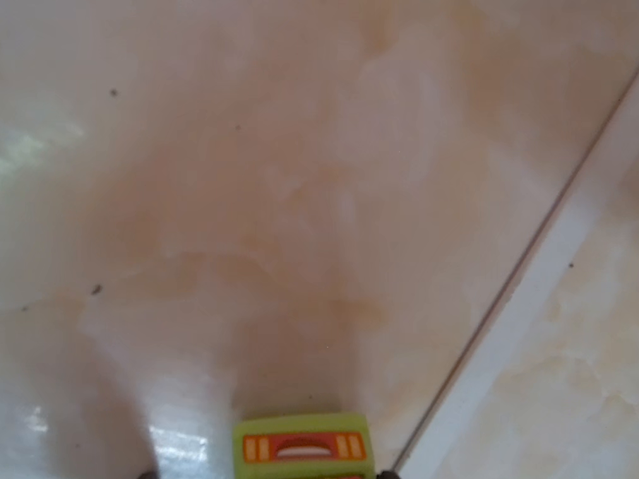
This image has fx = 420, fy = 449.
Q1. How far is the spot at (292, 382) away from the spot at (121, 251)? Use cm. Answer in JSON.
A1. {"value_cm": 4.7}

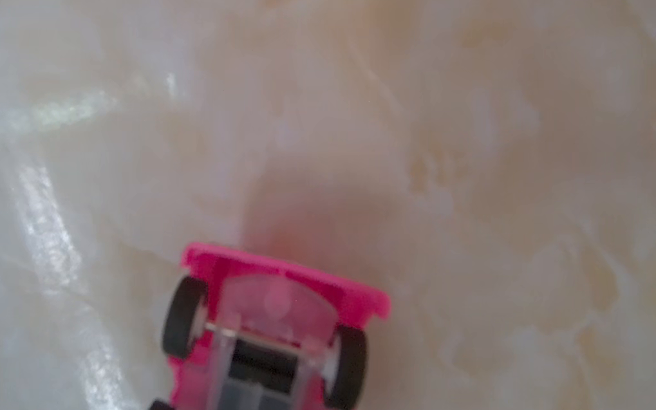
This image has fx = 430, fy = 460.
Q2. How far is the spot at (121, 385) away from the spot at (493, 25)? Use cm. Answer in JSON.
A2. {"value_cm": 10.3}

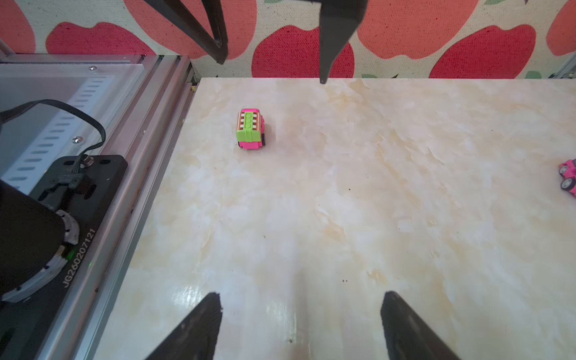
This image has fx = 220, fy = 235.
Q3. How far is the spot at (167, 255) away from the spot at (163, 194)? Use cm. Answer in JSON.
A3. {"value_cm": 6.1}

